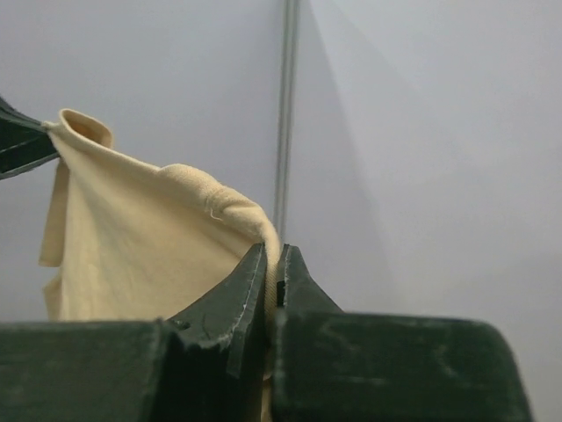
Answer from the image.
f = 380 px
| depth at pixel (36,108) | 29 inches |
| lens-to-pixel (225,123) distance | 40 inches |
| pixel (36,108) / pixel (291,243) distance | 30 inches |
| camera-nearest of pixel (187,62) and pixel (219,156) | Pixel (187,62) |
